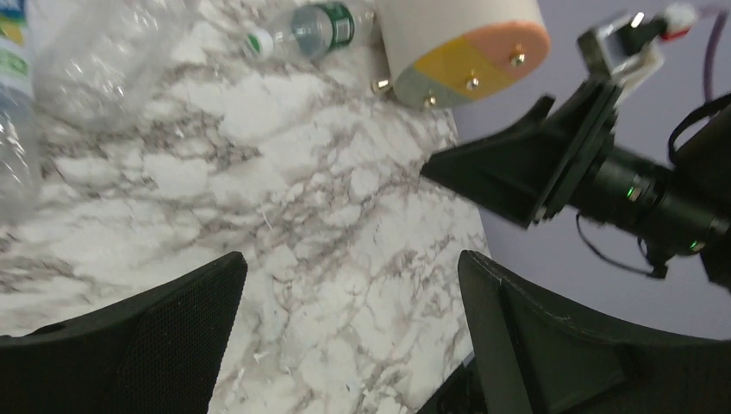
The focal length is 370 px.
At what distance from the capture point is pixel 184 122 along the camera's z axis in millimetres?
352

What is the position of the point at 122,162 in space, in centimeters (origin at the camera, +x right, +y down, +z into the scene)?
(-20.1, -4.0, 30.3)

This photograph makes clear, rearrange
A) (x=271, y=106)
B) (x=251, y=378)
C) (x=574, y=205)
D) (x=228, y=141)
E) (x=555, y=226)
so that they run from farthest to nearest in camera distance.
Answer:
(x=555, y=226), (x=271, y=106), (x=228, y=141), (x=251, y=378), (x=574, y=205)

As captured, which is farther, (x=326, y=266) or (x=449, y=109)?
(x=449, y=109)

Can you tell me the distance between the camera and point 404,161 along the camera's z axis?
64.5cm

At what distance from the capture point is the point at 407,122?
0.682m

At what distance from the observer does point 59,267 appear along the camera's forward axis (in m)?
0.257

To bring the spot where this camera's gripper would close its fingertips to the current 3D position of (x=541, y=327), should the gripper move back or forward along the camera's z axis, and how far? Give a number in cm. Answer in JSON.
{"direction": "back", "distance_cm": 6.9}

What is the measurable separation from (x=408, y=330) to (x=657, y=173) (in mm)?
381

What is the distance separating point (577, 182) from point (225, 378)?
0.325 metres

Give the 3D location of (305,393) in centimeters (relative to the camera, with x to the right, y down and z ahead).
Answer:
(-6.6, 19.0, 38.9)

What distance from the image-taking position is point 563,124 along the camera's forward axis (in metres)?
0.230

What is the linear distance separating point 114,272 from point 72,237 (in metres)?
0.037

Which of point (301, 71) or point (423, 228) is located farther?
point (423, 228)

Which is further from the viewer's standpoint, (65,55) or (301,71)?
(301,71)

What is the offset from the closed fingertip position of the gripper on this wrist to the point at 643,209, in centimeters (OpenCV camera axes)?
(20.1, -2.0, 11.2)

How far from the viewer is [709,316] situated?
669 millimetres

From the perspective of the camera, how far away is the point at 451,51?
51.4 centimetres

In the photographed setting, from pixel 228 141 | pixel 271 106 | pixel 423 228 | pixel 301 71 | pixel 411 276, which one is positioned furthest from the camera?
pixel 423 228

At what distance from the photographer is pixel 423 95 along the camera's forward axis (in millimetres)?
630

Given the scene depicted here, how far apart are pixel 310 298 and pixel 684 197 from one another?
34.7cm

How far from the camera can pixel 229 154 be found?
0.383 meters

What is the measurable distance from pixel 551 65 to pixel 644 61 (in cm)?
57.6

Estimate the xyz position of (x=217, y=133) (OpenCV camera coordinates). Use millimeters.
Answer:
(-153, -80, 378)

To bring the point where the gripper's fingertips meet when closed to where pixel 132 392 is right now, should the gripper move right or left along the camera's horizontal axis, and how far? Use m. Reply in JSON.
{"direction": "left", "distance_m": 0.042}

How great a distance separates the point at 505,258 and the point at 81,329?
2.892 feet

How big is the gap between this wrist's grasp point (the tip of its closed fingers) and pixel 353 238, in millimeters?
353
